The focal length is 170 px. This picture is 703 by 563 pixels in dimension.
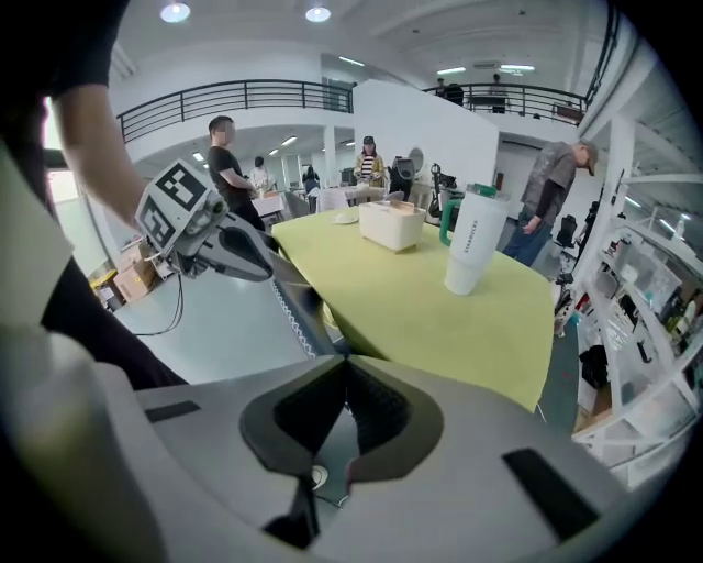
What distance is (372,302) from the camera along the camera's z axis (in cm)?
35.0

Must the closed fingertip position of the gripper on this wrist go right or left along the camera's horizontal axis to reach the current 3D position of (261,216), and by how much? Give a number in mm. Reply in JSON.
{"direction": "left", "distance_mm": 1672}

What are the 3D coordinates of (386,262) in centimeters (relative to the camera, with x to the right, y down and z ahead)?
(11.0, -3.8, 48.0)

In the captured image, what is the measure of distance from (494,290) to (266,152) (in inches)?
309.57

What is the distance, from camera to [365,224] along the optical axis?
1.892 ft

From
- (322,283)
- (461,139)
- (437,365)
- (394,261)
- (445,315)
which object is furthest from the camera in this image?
(461,139)

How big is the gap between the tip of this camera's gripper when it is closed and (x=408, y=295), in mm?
294

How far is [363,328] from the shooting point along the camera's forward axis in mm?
300

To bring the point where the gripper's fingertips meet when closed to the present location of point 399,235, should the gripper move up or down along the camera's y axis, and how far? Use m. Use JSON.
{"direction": "up", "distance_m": 0.169}

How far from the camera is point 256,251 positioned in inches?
9.22

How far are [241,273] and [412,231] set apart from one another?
468mm

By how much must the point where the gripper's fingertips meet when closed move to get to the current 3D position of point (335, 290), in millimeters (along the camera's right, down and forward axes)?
(-25, -16, 281)

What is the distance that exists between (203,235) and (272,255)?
0.360 metres

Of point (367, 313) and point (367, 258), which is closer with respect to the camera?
point (367, 313)

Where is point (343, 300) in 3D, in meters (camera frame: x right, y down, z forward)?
(-0.013, 0.057, 0.360)

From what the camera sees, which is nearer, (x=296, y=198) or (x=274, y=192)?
(x=296, y=198)

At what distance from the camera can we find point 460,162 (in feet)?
8.264

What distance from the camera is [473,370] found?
210mm

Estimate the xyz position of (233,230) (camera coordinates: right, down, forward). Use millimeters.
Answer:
(-175, -68, 217)

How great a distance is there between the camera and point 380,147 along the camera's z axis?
3851 mm

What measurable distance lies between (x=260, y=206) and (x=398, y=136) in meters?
3.619

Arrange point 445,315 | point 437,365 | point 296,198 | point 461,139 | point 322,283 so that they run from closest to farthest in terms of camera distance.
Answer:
point 437,365 → point 445,315 → point 322,283 → point 296,198 → point 461,139

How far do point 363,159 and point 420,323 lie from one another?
2.896 m

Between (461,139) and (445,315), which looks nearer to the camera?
(445,315)

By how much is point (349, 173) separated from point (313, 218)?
4.302 metres

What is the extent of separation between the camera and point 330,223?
0.812m

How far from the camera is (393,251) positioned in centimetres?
53.2
